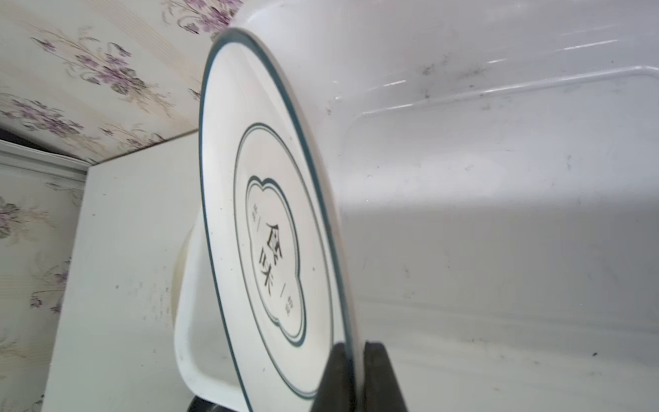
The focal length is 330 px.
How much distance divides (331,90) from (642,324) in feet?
1.152

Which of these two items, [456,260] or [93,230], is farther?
[93,230]

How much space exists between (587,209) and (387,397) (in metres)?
0.279

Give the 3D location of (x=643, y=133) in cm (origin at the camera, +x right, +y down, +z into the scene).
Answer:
(25.6, -5.5, 24.8)

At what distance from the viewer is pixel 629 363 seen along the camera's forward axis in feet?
0.783

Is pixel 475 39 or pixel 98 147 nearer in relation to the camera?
pixel 475 39

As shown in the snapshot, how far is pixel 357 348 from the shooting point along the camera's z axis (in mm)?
89

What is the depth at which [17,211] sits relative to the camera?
672 millimetres

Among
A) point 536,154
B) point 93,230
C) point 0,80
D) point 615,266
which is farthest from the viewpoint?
point 93,230

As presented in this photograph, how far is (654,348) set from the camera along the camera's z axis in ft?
0.763

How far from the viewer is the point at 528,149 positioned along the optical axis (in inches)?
11.43

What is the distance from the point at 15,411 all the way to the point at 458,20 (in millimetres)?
902

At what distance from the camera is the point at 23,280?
67.5cm

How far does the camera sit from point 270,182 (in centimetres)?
14.9

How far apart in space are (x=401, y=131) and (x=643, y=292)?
0.775 ft

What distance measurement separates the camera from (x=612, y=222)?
9.95 inches

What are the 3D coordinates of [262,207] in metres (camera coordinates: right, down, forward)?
(-0.030, 0.000, 0.159)

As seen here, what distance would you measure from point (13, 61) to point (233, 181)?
0.527 m

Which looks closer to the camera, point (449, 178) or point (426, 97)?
point (449, 178)

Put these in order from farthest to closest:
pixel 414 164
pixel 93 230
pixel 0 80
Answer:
pixel 93 230, pixel 0 80, pixel 414 164

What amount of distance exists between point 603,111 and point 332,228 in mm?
304

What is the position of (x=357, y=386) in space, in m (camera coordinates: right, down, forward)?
(0.007, 0.038, 0.080)

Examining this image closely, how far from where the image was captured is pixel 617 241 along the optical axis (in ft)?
0.819
